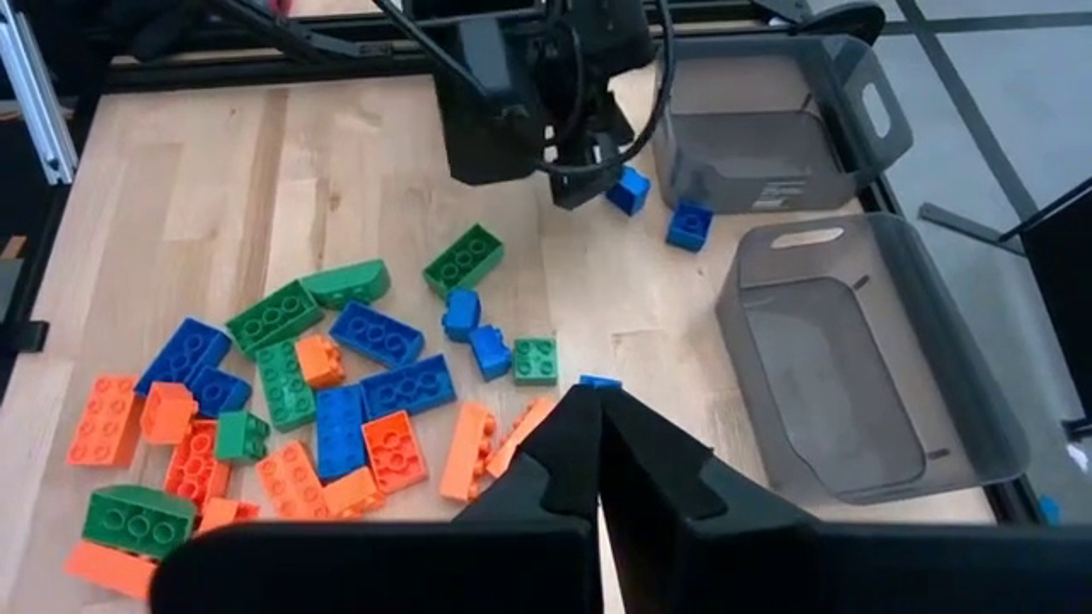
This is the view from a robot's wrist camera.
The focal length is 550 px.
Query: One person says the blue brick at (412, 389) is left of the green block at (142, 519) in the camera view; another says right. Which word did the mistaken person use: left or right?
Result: left
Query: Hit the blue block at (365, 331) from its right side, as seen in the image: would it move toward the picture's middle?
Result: no
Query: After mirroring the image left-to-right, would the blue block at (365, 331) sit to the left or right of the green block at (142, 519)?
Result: left
